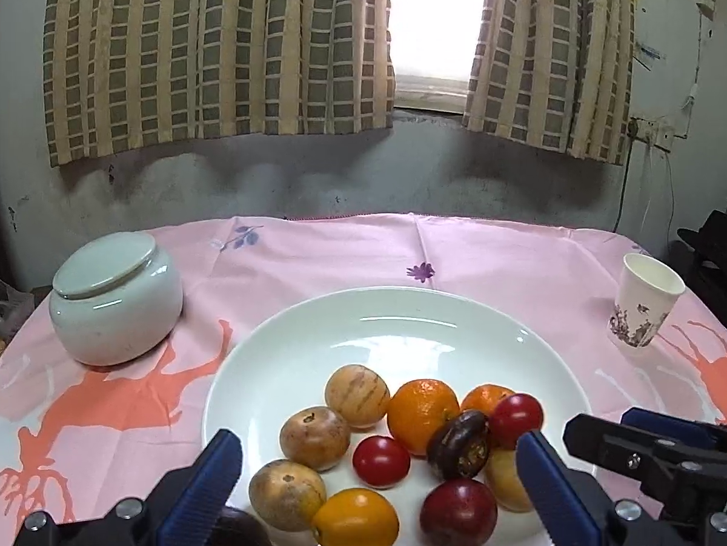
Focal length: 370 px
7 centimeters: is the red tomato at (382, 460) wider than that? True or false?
False.
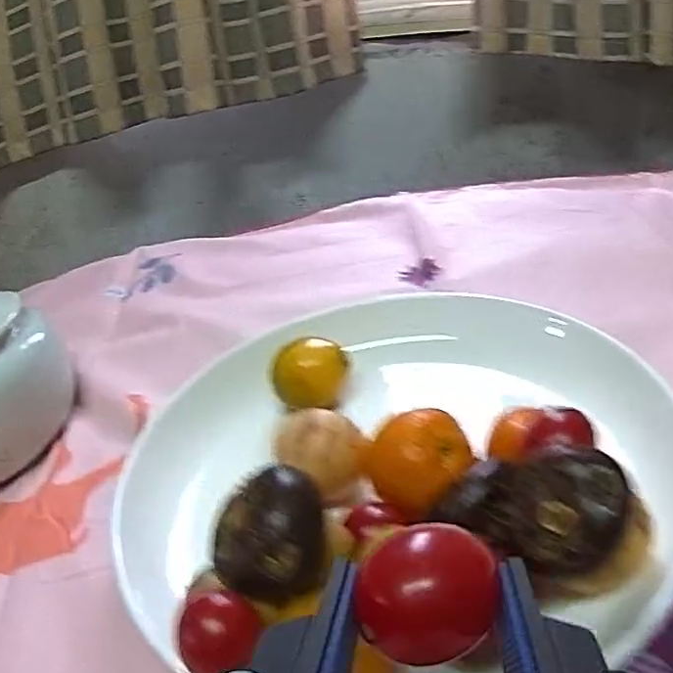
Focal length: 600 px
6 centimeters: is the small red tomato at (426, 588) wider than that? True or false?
False.
